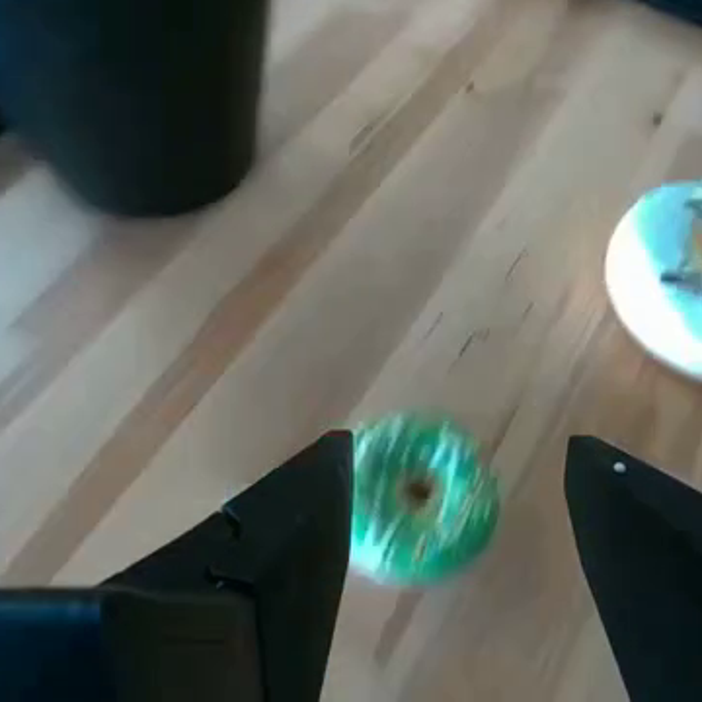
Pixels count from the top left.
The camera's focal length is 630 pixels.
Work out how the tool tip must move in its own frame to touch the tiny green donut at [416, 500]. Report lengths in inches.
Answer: That's 0.4in to the left, 1.7in down and 2.2in forward.
